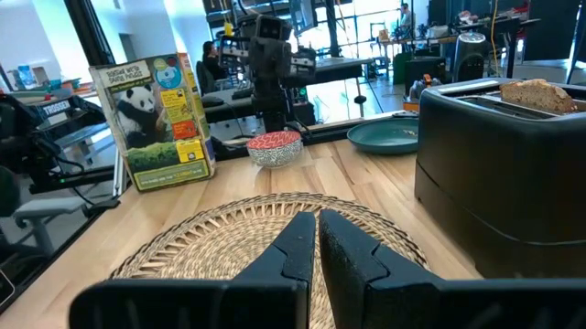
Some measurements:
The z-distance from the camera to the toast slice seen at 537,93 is 10.6 in.
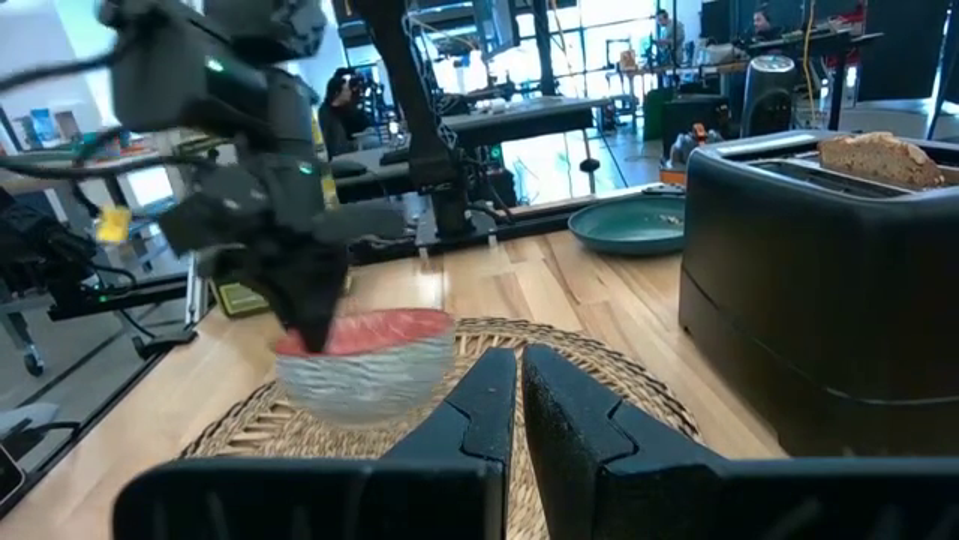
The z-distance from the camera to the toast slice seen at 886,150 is 10.6 in.
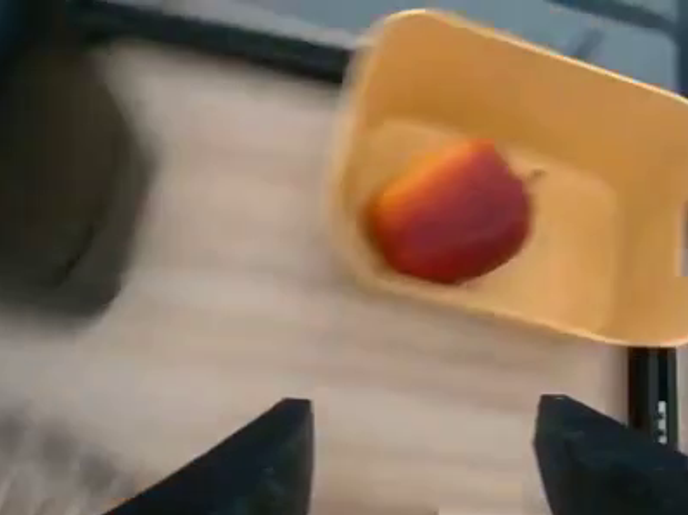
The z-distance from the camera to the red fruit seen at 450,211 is 11.2 in.
